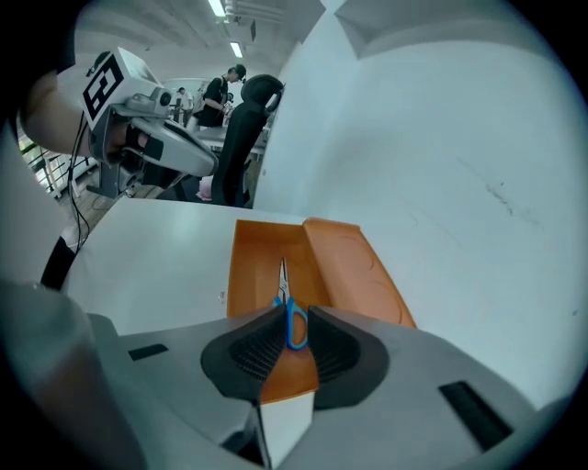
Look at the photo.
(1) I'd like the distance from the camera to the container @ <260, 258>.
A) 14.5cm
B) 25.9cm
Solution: B) 25.9cm
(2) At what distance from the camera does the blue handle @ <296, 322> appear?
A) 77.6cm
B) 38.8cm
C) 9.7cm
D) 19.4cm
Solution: D) 19.4cm
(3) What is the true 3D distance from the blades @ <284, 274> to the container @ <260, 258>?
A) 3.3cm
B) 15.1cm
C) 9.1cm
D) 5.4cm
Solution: D) 5.4cm
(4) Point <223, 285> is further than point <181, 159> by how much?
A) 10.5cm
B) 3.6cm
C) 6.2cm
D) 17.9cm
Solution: A) 10.5cm
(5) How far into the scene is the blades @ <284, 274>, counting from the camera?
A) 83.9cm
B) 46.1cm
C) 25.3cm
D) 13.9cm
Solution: C) 25.3cm
